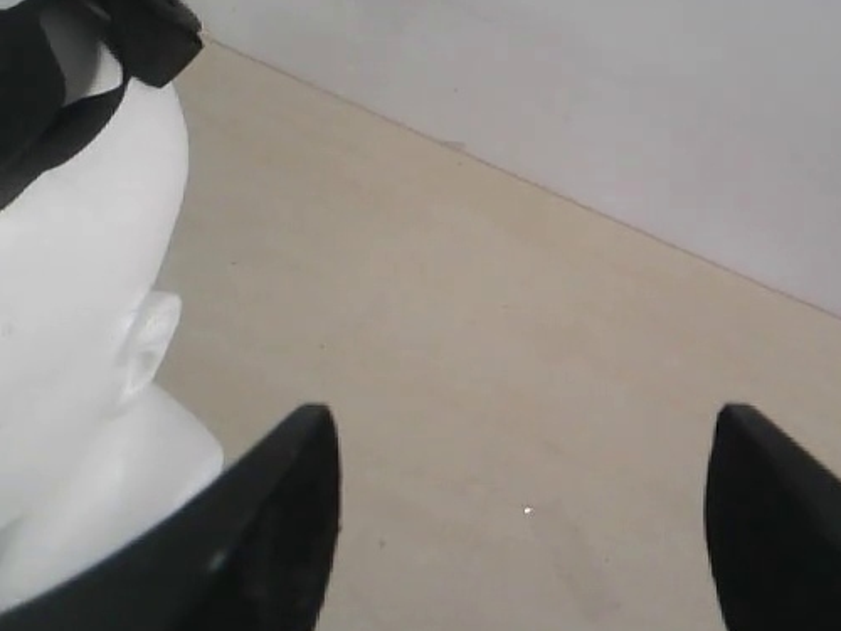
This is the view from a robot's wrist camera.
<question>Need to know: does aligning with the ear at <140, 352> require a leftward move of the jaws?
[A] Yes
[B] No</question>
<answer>A</answer>
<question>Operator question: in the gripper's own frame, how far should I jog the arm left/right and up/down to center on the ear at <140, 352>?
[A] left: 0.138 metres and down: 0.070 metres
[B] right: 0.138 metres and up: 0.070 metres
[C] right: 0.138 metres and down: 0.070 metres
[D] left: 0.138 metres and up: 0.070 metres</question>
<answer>A</answer>
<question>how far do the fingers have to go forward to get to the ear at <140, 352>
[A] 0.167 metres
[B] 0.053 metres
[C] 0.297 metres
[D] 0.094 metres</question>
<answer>A</answer>
